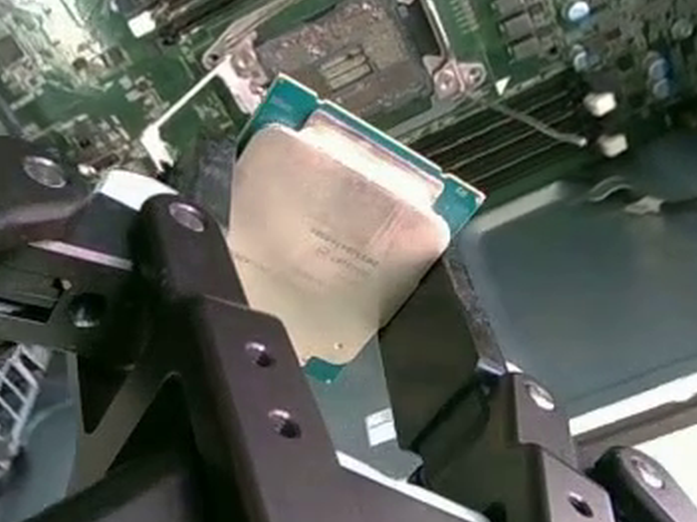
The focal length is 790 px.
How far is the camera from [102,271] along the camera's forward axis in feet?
0.324

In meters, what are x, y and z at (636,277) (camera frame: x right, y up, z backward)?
(0.104, -0.006, -0.300)

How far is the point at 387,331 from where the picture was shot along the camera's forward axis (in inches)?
6.28

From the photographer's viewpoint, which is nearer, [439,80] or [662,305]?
[662,305]

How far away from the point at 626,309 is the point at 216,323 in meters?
0.230

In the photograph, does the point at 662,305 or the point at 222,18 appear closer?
the point at 662,305

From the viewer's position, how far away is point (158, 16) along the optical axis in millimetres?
306

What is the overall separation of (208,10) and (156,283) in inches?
9.54

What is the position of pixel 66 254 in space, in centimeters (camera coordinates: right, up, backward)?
(-3.5, 0.1, -9.6)

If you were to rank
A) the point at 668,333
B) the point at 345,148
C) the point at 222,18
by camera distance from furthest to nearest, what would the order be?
1. the point at 222,18
2. the point at 668,333
3. the point at 345,148

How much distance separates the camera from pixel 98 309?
103 millimetres

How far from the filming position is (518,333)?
0.303 meters

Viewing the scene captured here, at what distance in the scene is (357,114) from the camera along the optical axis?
0.343 m

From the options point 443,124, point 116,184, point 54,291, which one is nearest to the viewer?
point 54,291

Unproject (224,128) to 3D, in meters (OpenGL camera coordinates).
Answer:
(-0.054, 0.058, -0.343)

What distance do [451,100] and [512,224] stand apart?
0.065 meters

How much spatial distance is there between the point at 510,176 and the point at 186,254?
0.282m

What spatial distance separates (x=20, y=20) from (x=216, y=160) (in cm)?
22.6

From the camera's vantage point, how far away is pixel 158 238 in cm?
10.1

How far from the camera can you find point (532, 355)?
0.950 ft

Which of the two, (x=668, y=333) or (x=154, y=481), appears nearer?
(x=154, y=481)

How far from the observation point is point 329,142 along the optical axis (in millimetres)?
139

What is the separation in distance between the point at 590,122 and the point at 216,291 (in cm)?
28.5
